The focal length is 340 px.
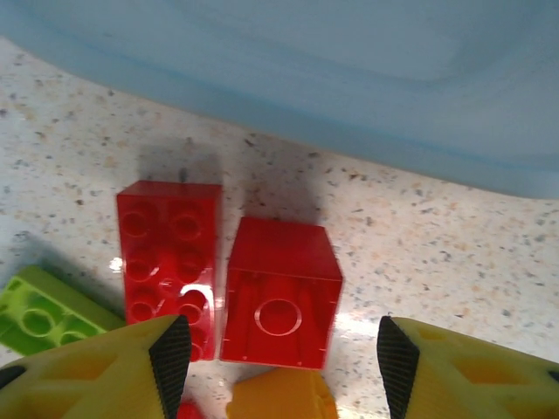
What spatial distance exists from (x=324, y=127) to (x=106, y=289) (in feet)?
0.404

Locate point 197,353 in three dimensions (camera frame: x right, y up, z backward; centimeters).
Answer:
(-2.9, -5.2, -12.1)

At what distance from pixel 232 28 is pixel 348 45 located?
3.8 cm

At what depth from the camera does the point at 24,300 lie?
127 mm

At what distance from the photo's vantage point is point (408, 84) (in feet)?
0.371

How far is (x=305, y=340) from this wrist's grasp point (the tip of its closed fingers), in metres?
0.010

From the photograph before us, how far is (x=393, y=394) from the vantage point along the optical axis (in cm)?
8.4

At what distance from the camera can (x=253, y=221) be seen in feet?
0.409

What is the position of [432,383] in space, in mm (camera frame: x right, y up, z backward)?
(29, -33, -64)

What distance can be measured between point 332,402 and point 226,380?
0.049 meters

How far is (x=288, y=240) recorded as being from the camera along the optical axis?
0.111 metres

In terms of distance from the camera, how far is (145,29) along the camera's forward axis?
0.354 ft

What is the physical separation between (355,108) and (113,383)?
102 millimetres

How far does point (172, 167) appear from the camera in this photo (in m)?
0.122

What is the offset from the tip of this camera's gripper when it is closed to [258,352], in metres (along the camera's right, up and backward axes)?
(-0.007, -0.007, -0.006)

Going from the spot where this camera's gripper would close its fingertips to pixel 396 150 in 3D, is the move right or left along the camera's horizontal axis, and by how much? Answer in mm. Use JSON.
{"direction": "right", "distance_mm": 18}

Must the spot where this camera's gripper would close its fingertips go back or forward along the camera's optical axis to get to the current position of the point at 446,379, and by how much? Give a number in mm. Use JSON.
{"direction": "back", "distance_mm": 34}

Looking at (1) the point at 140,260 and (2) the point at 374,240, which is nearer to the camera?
(1) the point at 140,260

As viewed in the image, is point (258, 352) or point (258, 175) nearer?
point (258, 352)

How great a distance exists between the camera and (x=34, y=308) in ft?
0.414

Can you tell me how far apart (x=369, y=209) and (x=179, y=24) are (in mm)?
91

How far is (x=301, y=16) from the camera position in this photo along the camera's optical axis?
10.6 centimetres

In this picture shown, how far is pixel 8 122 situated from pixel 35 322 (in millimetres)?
75

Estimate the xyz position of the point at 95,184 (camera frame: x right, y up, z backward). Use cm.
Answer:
(-6.8, 0.9, -12.4)
